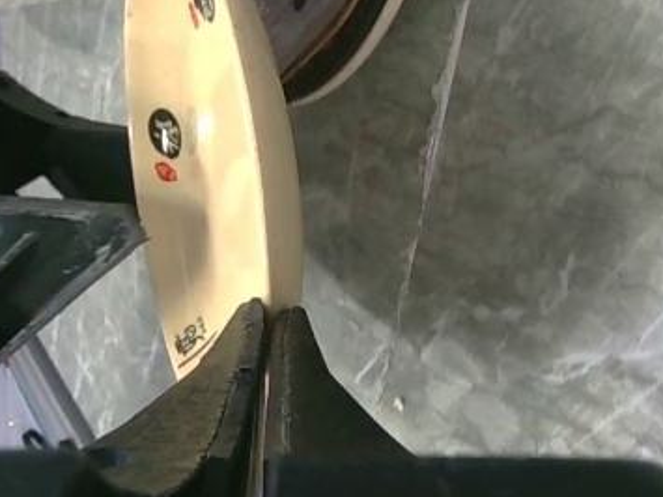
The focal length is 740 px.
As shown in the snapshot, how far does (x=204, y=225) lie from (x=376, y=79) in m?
0.074

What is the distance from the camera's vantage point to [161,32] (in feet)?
0.757

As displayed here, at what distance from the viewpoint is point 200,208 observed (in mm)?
242

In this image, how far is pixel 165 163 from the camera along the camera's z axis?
10.10 inches

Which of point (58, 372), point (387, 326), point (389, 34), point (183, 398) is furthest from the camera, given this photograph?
point (58, 372)

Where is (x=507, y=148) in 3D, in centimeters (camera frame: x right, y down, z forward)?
(4.7, -2.7, 20.1)

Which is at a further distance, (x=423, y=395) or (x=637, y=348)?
(x=423, y=395)

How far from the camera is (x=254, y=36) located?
5.56 inches

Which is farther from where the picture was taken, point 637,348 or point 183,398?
point 637,348

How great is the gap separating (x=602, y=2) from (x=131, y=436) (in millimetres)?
146

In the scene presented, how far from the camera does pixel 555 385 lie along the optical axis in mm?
202

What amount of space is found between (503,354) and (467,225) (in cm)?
3.9

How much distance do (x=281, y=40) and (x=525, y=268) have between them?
10.7 cm

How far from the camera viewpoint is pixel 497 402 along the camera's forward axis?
22.0 centimetres

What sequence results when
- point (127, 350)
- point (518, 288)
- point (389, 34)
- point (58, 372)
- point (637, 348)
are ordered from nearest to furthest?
1. point (637, 348)
2. point (518, 288)
3. point (389, 34)
4. point (127, 350)
5. point (58, 372)

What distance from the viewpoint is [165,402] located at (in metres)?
0.093

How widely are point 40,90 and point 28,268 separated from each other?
350 millimetres

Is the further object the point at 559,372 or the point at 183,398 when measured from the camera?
the point at 559,372

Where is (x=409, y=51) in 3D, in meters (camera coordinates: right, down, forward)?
(0.024, -0.060, 0.224)

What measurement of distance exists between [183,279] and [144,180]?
0.041 metres

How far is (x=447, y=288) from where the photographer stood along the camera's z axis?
22.9 cm

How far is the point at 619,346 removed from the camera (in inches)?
7.27

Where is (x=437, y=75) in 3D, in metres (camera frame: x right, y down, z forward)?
(0.031, -0.051, 0.216)
